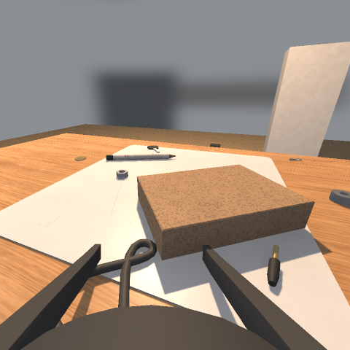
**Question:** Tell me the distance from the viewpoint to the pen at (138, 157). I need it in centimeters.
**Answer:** ~35.9 centimeters

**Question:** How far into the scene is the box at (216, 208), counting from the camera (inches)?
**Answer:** ~6.4 inches

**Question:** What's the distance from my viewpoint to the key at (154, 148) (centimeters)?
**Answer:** ~43.3 centimeters

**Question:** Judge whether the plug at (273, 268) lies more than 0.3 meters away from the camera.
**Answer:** Nope

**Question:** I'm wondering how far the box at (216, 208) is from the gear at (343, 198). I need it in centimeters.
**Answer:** ~17.3 centimeters

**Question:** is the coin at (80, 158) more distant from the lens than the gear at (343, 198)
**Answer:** Yep

